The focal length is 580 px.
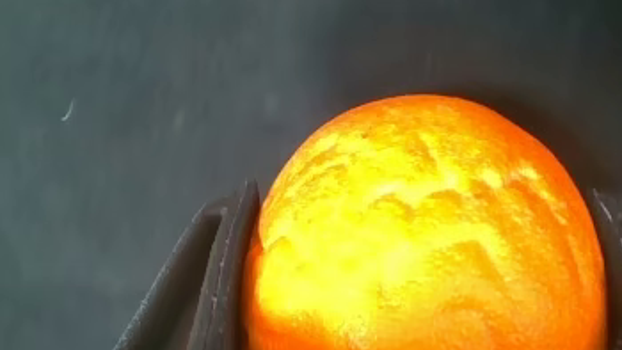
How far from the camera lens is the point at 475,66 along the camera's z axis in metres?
0.128

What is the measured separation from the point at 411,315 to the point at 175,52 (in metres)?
0.087

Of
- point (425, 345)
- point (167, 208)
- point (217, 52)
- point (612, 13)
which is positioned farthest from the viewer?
point (167, 208)

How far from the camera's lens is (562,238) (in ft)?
0.294

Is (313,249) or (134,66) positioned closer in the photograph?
(313,249)

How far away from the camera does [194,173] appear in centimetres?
16.3

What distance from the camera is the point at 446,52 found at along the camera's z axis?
0.416 feet

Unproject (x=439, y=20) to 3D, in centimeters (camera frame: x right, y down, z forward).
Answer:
(2.7, -3.2, 12.3)

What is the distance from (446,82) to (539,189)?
0.148 feet

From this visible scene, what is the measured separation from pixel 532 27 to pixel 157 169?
0.338 feet

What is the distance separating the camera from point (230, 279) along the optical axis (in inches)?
3.84

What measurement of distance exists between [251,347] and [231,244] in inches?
0.74

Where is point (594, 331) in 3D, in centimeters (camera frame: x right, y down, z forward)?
(4.7, 2.6, 8.9)

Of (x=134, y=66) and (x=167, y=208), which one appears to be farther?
(x=167, y=208)

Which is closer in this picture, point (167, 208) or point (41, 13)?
point (41, 13)

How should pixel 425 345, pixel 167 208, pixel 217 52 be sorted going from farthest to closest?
pixel 167 208
pixel 217 52
pixel 425 345

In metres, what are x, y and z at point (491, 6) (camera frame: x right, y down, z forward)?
(0.037, -0.034, 0.119)

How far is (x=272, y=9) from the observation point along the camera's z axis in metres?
0.129

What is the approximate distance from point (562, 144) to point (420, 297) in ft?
0.238

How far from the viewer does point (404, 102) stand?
0.108 metres

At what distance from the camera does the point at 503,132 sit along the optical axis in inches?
3.97

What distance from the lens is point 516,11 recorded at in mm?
119

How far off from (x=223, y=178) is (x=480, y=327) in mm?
95
